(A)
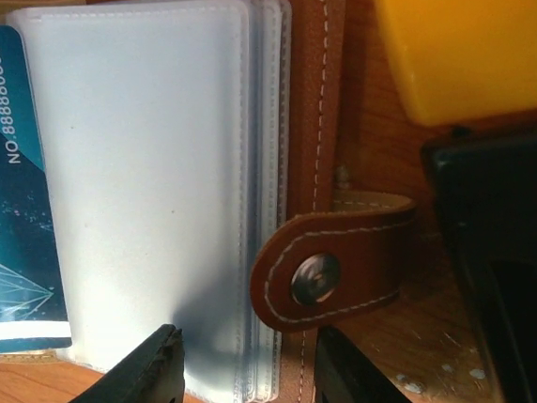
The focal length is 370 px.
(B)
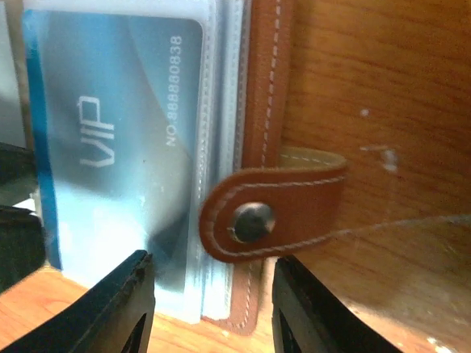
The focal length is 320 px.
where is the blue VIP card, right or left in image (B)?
left
